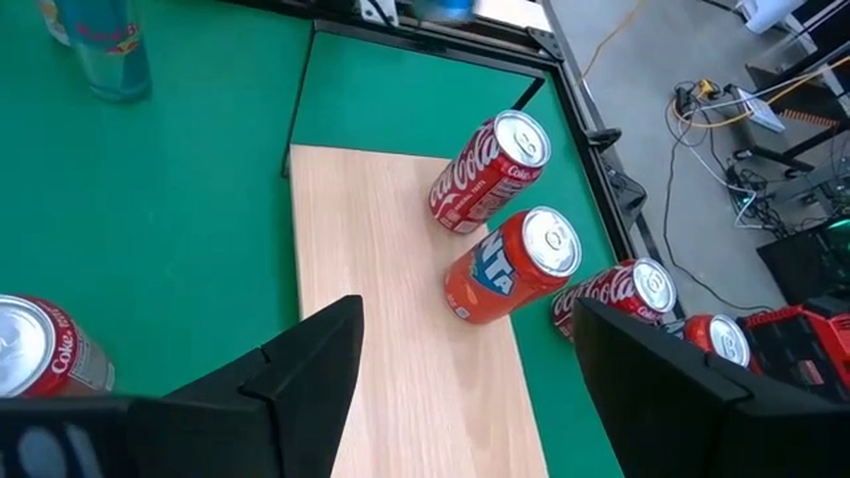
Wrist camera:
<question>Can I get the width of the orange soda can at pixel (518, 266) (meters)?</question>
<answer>Around 0.059 meters.</answer>
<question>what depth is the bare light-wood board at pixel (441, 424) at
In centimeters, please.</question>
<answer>Around 35.4 centimeters.</answer>
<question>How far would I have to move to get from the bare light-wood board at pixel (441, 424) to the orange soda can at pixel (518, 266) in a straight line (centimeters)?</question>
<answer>Around 15.0 centimeters.</answer>
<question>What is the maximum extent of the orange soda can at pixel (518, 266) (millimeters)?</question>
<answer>Around 125 millimeters.</answer>
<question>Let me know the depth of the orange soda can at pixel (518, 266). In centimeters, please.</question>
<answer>Around 31.1 centimeters.</answer>
